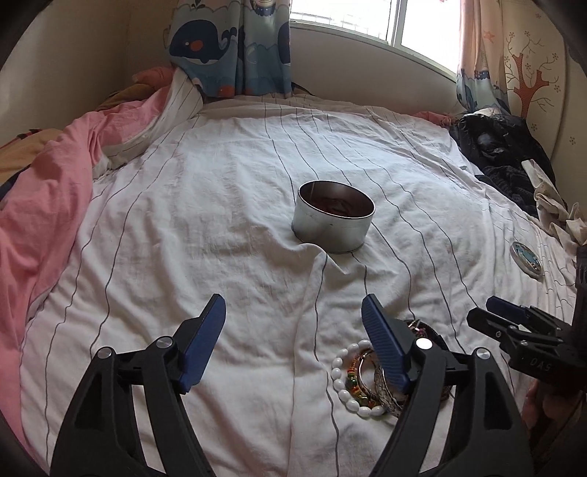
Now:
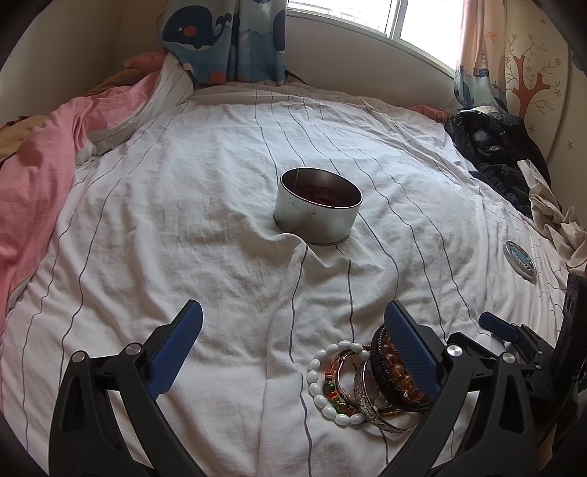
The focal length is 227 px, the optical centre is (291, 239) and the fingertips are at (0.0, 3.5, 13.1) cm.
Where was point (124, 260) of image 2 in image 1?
[151, 271]
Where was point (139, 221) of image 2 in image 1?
[163, 234]
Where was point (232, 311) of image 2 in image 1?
[260, 317]
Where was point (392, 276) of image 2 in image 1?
[405, 280]
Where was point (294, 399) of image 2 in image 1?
[321, 393]
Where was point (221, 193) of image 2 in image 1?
[242, 206]
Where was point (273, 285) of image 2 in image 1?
[297, 291]
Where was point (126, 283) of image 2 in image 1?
[154, 293]
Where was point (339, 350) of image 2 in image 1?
[359, 349]
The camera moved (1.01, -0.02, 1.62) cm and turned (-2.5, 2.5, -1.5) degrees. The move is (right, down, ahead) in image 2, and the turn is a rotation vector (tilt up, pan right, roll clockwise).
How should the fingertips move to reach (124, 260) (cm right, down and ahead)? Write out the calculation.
Match in image 1: (151, 271)
Lens distortion: too large to triangulate
Depth by eye ≈ 17.1 cm
Right of the camera ≈ -15.7 cm
Down from the camera ≈ 2.0 cm
Offset = (right, down, depth) − fingertips = (-15.7, 2.0, 17.1) − (0.0, 3.5, 13.1) = (-15.7, -1.5, 4.0) cm
Between the fingers? no
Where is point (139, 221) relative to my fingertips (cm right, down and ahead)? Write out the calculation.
Match in image 1: (163, 234)
Lens distortion: too large to triangulate
Depth by eye ≈ 20.0 cm
Right of the camera ≈ -16.1 cm
Down from the camera ≈ -1.9 cm
Offset = (right, down, depth) − fingertips = (-16.1, -1.9, 20.0) − (0.0, 3.5, 13.1) = (-16.1, -5.4, 6.9) cm
Between the fingers? no
